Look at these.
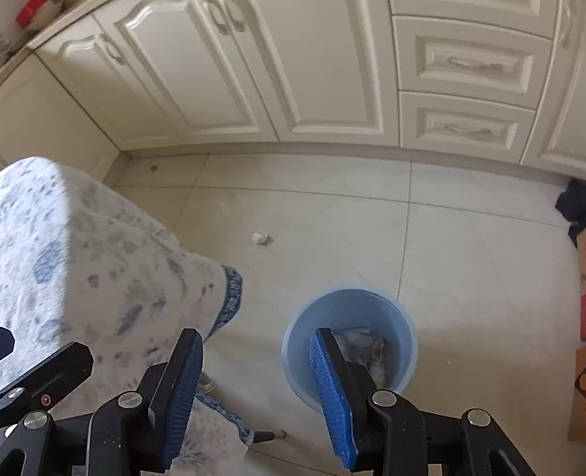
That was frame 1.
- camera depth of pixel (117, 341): 0.221 meters.
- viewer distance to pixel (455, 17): 0.525 meters.
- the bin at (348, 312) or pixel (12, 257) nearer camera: Pixel (12, 257).
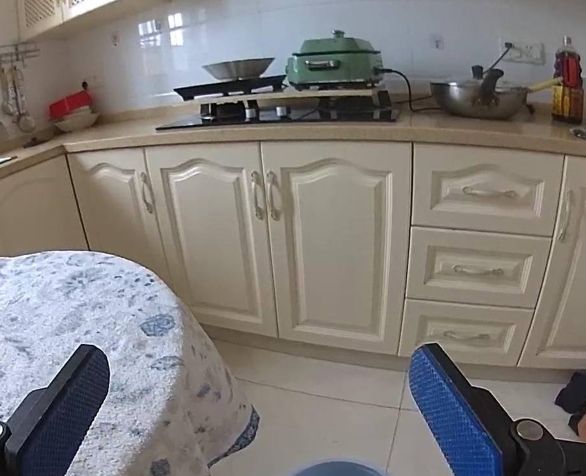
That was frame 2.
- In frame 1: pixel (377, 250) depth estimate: 0.894 meters.
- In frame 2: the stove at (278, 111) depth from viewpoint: 1.073 meters.
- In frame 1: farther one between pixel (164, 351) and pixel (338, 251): Pixel (338, 251).
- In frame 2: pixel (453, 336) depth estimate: 1.070 meters.
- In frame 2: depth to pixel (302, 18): 1.327 meters.
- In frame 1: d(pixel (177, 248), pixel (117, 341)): 0.133 meters.
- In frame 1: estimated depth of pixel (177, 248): 0.333 meters.
